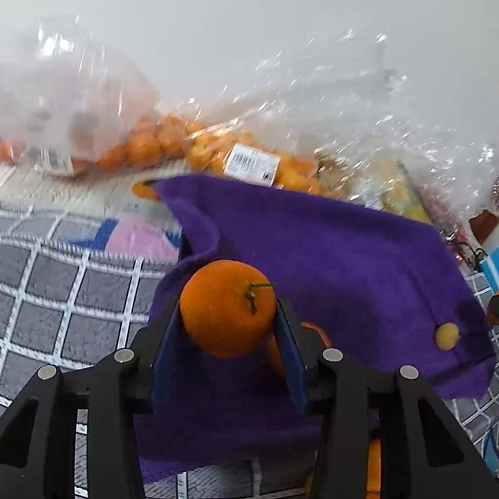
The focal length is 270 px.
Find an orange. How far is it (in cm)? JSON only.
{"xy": [227, 303], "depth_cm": 10.0}
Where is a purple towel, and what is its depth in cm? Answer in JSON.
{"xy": [376, 277], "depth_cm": 23.8}
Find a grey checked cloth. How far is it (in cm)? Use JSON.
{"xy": [26, 295], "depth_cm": 14.7}
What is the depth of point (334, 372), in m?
0.068
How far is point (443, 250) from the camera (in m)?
0.261
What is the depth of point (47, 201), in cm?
21.1
